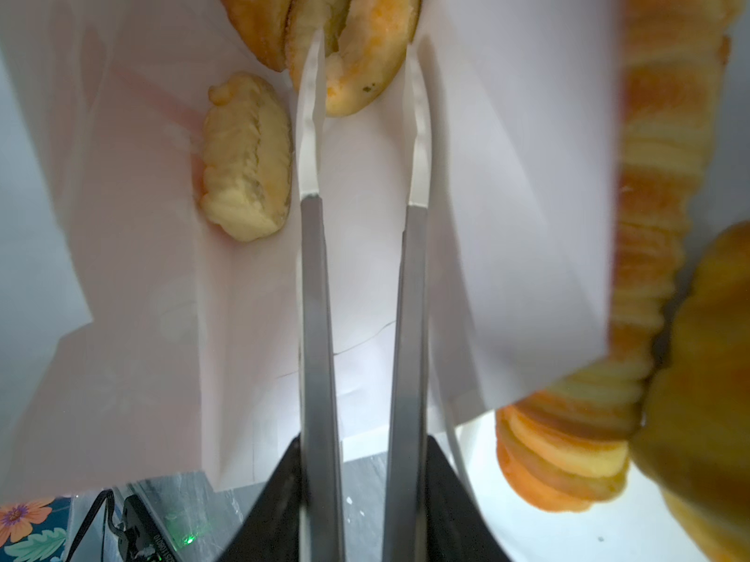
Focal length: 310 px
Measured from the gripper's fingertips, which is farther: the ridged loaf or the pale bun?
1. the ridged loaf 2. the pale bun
2
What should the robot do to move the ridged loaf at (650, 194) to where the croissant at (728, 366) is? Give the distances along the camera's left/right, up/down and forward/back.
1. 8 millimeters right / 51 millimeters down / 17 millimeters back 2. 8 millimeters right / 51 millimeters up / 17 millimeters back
1
